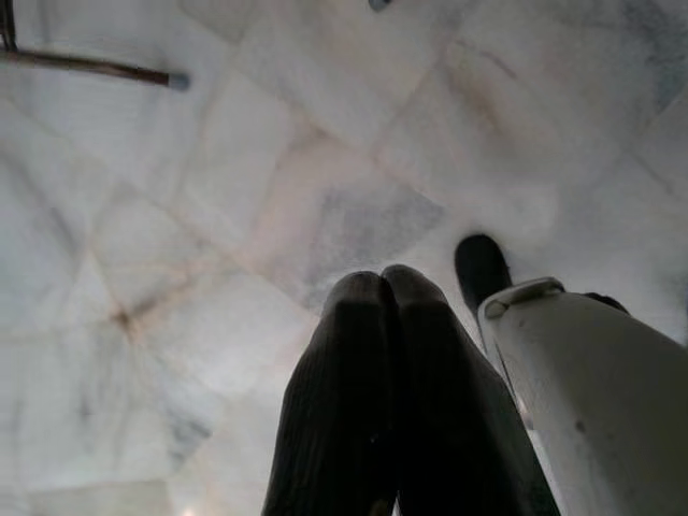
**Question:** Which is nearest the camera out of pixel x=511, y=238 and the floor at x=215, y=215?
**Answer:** Pixel x=511, y=238 is closer to the camera.

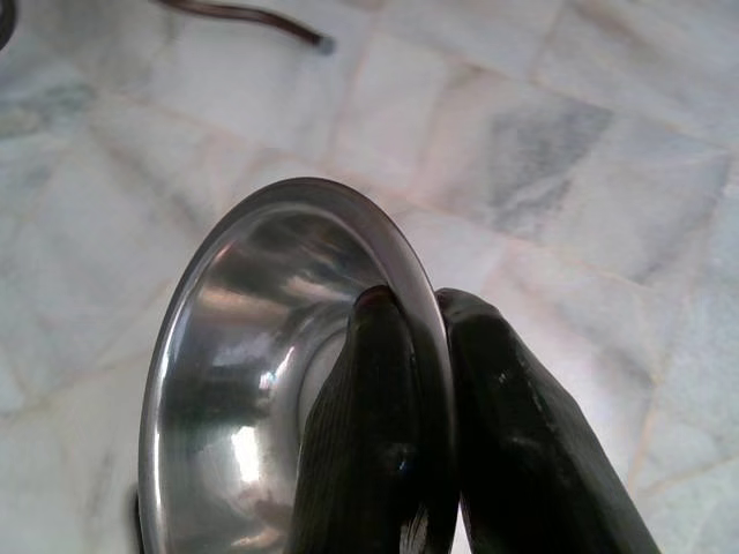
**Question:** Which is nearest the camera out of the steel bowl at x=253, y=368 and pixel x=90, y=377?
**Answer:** The steel bowl at x=253, y=368 is closer to the camera.

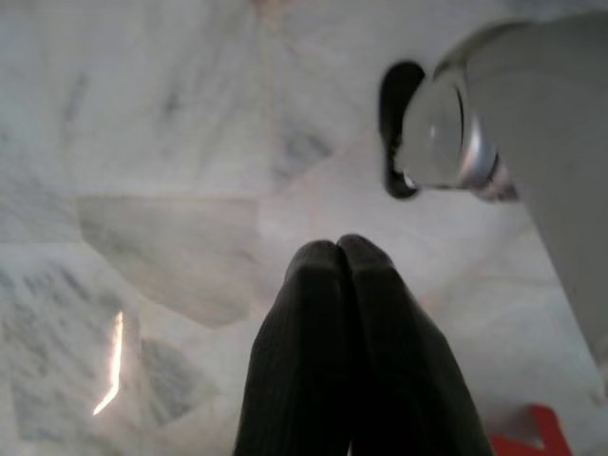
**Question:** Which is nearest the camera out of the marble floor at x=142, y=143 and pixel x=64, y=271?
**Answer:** The marble floor at x=142, y=143 is closer to the camera.

